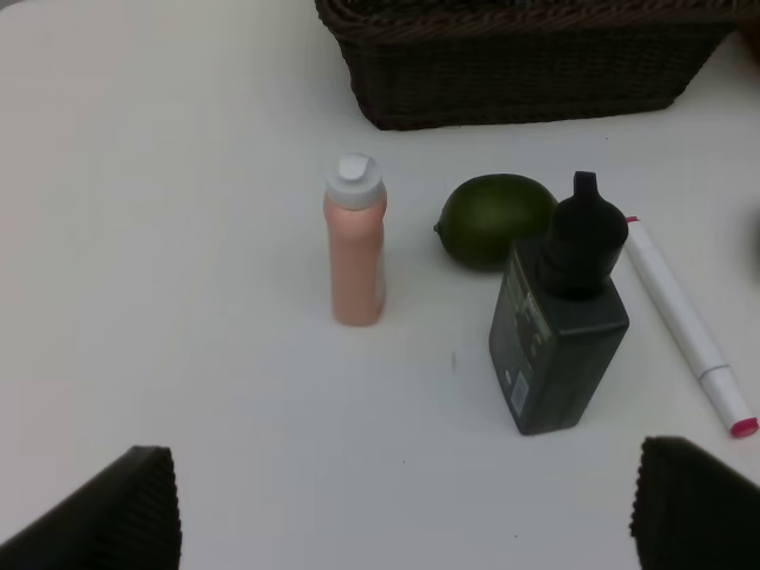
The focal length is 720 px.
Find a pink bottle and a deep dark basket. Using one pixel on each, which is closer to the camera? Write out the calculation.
Pink bottle: pixel (354, 196), depth ~ 35.1 cm
Deep dark basket: pixel (431, 62), depth ~ 48.1 cm
Depths: 35.1 < 48.1
Answer: pink bottle
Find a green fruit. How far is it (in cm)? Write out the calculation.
Pixel: (494, 208)
Opposite edges: (449, 254), (534, 182)
Apparent span = sqrt((534 - 449)**2 + (254 - 182)**2) = 111 px
Actual span ~ 6.8 cm
Depth = focal length * actual span / apparent span = 720 * 6.8 / 111 = 44.1 cm
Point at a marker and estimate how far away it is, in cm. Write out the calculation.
Pixel: (710, 368)
Opposite edges: (673, 335), (699, 321)
Apparent span = sqrt((699 - 673)**2 + (335 - 321)**2) = 30 px
Actual span ~ 1.6 cm
Depth = focal length * actual span / apparent span = 720 * 1.6 / 30 = 38.4 cm
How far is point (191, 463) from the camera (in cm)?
38.2
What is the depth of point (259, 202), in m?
0.499
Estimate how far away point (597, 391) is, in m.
0.413
